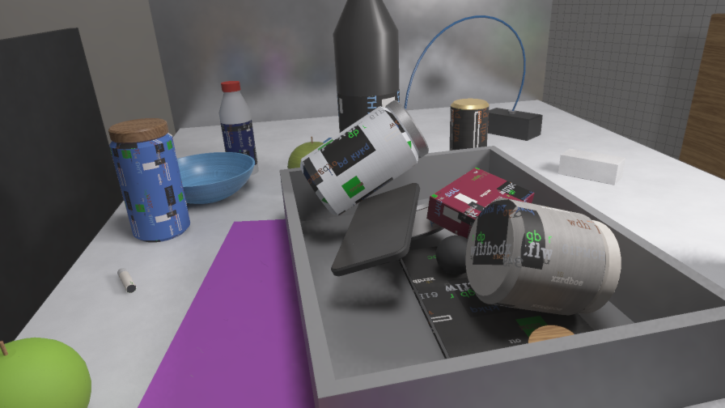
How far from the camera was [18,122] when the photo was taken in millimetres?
809

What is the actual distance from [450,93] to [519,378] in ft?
3.31

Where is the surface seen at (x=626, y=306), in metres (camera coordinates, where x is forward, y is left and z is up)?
(0.442, -0.239, -0.093)

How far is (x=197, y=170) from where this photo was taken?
81.2 cm

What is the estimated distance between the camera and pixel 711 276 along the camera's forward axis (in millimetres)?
501

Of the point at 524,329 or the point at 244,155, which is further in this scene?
the point at 244,155

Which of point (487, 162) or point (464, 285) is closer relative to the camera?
point (464, 285)

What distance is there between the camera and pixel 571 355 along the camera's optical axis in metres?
0.31

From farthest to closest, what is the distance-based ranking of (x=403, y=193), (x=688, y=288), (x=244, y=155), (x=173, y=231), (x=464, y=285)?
(x=244, y=155) → (x=173, y=231) → (x=403, y=193) → (x=464, y=285) → (x=688, y=288)

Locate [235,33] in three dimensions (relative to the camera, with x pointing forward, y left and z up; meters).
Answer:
(1.104, 0.286, 0.384)

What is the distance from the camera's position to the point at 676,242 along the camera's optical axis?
22.35 inches

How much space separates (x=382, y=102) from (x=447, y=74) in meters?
0.61

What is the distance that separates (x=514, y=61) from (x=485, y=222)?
92.5 centimetres

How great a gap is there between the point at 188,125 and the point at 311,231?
0.68 m

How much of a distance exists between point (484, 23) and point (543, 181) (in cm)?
74.3

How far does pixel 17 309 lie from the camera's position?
757 millimetres

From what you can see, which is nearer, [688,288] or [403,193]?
[688,288]

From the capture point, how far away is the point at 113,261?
1.928 ft

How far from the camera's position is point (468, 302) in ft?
1.49

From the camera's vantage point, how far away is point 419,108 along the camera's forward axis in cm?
123.4

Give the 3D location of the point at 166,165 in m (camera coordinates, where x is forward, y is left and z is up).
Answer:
(0.600, 0.241, 0.047)

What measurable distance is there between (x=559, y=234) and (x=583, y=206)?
13.5 cm

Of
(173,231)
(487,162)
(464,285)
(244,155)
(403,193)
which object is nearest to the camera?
(464,285)
